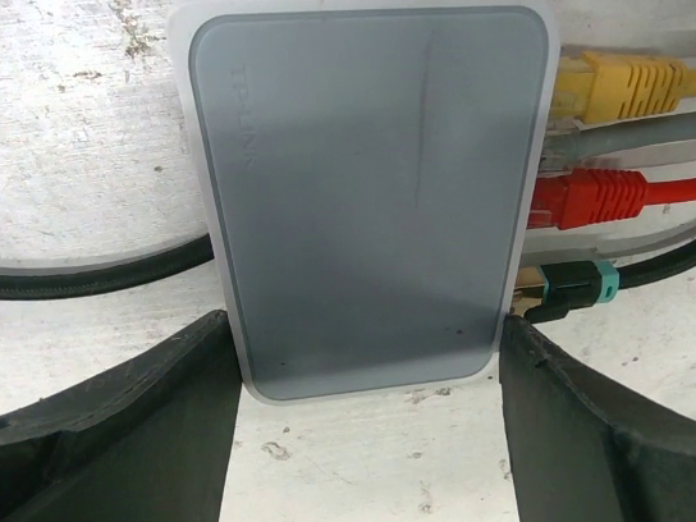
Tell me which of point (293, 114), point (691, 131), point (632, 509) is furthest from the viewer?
point (691, 131)

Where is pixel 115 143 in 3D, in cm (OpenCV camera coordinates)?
(-5.5, -2.8, 13.6)

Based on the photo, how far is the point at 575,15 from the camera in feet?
0.404

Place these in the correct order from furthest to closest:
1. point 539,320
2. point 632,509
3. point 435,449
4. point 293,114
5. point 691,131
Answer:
1. point 435,449
2. point 539,320
3. point 691,131
4. point 293,114
5. point 632,509

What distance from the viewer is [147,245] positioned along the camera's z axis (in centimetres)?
15.2

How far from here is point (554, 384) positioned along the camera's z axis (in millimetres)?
92

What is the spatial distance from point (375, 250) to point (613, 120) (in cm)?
5.9

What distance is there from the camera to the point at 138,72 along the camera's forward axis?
0.127 meters

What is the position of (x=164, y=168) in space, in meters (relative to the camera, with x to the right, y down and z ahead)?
(-0.045, -0.023, 0.140)

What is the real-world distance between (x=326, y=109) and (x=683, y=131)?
9.1 centimetres

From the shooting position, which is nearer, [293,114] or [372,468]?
[293,114]

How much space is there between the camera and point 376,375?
5.79 inches

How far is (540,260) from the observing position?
6.30 inches

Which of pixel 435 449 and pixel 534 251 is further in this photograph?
pixel 435 449

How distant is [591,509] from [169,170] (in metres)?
0.117

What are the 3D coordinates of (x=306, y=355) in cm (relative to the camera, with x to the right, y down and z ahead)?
(-1.0, 2.3, 13.9)

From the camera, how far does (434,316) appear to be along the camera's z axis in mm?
135

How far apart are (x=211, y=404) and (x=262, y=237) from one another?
39mm

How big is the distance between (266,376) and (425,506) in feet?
0.405

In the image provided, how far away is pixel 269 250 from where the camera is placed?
4.65 inches

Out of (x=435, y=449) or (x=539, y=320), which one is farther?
(x=435, y=449)

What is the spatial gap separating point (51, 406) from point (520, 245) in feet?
0.316

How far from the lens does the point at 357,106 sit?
101mm
